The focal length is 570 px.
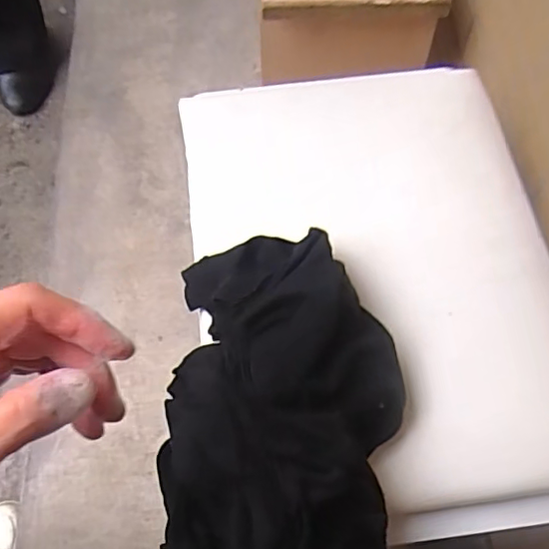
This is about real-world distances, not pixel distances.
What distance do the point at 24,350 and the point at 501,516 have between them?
258 millimetres

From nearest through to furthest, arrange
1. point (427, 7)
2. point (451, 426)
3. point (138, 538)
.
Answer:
point (451, 426) < point (427, 7) < point (138, 538)

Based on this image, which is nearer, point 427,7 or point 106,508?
point 427,7

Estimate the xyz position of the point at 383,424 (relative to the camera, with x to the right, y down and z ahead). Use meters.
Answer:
(0.057, 0.078, 0.287)

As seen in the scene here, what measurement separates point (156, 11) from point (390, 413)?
950mm

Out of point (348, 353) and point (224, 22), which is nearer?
point (348, 353)

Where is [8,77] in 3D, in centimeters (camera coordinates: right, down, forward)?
(-48.8, -35.9, 108.3)

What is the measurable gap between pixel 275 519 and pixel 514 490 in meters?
0.140

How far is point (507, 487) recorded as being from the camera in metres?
0.290

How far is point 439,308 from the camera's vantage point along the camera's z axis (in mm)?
333

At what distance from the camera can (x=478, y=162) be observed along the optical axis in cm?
38.4

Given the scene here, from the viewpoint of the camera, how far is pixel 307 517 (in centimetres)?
22.9

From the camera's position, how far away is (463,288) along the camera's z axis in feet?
1.120

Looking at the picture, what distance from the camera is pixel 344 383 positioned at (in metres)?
0.266

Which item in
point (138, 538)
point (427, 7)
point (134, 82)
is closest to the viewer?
point (427, 7)

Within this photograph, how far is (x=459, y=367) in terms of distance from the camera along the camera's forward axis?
32.0 centimetres

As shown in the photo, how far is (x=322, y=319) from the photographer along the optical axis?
0.883 feet

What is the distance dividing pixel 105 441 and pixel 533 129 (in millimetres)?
553

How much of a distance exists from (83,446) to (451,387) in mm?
500

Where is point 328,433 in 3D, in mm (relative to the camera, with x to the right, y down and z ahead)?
(25, 72, 250)

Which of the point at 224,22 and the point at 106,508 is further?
the point at 224,22

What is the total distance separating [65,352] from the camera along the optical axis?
0.834 ft

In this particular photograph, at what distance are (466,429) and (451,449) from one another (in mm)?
15
